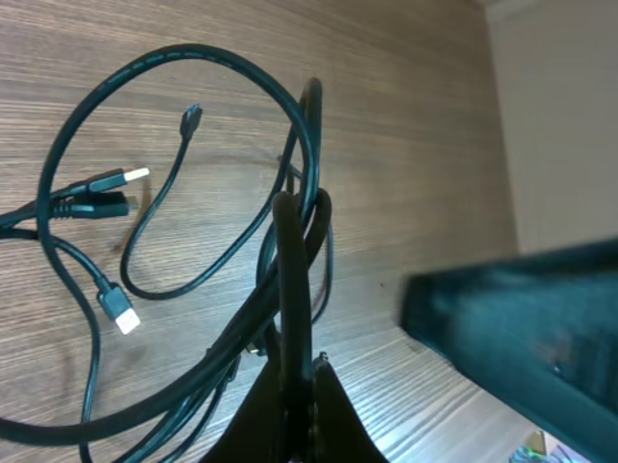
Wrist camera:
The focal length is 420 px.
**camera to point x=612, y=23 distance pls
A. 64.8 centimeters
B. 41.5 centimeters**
A

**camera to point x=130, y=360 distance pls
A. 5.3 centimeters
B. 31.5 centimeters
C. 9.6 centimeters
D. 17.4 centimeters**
B

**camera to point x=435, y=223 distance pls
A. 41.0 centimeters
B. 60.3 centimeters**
B

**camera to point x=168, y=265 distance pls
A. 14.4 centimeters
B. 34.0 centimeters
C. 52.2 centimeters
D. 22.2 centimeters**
B

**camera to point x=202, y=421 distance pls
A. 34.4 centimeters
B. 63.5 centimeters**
A

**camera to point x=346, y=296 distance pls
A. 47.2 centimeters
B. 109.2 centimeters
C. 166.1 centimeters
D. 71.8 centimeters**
A

